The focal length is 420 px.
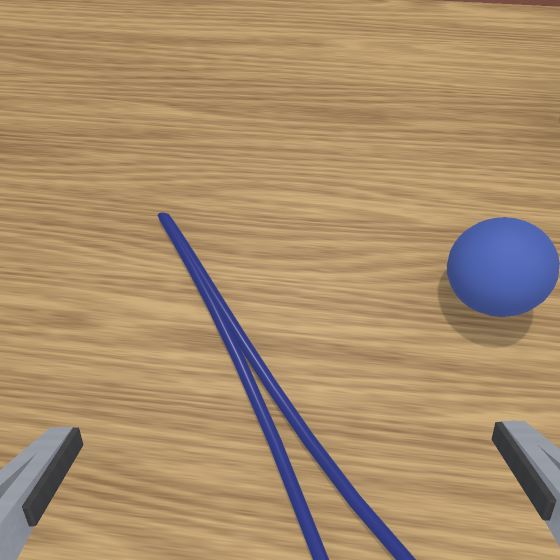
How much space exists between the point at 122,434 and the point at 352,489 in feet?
0.317

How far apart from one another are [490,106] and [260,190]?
0.485 feet

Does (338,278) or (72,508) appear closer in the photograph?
(72,508)

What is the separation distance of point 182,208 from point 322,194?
0.246ft

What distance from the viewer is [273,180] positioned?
22.7 cm

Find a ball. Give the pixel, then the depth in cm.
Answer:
(503, 267), 16.0 cm

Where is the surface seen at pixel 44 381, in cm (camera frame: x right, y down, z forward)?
(-10.4, 4.5, 18.4)

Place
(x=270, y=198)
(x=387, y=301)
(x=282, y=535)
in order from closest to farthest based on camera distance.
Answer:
(x=282, y=535)
(x=387, y=301)
(x=270, y=198)

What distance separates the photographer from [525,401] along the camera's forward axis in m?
0.177

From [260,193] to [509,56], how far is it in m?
0.187

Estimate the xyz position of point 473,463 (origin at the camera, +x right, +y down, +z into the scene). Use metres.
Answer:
(0.078, 0.074, 0.168)

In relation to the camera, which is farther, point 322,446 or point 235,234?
point 235,234

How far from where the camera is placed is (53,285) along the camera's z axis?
203 millimetres

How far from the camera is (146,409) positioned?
179 millimetres

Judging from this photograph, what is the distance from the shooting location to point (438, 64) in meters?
0.262

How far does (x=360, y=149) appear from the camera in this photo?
235 mm

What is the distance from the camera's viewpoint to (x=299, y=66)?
26.3 cm

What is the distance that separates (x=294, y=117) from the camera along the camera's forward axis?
0.245m
